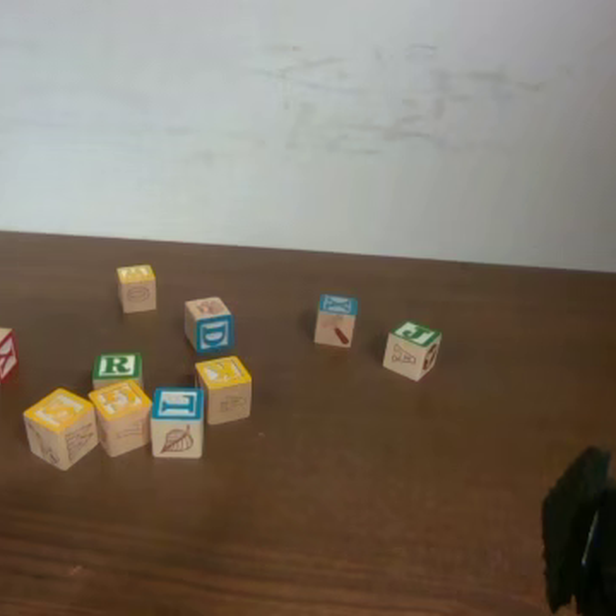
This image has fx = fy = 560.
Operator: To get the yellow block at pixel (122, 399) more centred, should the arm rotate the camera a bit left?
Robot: Yes.
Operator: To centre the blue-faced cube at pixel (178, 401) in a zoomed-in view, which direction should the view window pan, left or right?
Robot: Left.
